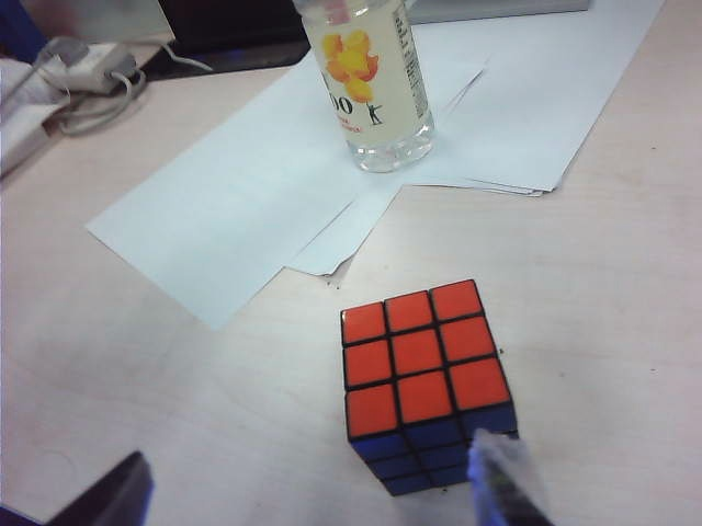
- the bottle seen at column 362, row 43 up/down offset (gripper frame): Up: 4 cm.
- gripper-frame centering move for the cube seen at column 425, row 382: Right: 3 cm, down: 5 cm.
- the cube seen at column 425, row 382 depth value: 17 cm.
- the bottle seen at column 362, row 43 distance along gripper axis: 25 cm.
